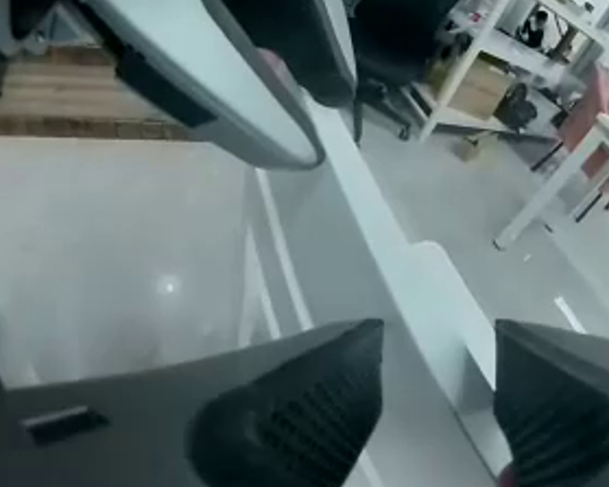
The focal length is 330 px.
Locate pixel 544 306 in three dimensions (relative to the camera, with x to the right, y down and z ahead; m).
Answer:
(0.994, 0.334, 1.191)

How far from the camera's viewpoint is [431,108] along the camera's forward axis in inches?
65.13

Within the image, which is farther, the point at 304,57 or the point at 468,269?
the point at 468,269

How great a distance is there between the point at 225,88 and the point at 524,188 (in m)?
2.144

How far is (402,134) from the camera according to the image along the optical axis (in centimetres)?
167.4

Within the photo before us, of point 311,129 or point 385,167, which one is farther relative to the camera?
point 385,167

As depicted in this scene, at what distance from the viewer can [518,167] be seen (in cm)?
186.3

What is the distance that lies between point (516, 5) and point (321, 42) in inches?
206.78

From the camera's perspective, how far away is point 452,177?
1.599 m

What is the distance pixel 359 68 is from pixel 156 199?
929 mm

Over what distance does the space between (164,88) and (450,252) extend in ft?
4.455

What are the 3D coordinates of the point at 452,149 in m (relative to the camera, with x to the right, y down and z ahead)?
(0.872, -0.550, 1.777)

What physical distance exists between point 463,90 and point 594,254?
1.308 meters

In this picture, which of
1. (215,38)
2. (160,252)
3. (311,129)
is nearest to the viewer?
(215,38)

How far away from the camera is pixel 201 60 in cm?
8.6

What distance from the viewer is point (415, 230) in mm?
1323

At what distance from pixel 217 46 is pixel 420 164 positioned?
1670 millimetres

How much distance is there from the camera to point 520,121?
67.40 inches

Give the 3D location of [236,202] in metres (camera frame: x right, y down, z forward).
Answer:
(-0.246, -0.143, 1.245)

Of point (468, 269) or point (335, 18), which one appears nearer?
point (335, 18)

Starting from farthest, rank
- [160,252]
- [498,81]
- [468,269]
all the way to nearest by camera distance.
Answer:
[498,81] > [468,269] > [160,252]

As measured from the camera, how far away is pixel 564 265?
4.506 ft

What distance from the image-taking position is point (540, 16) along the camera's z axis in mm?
3033
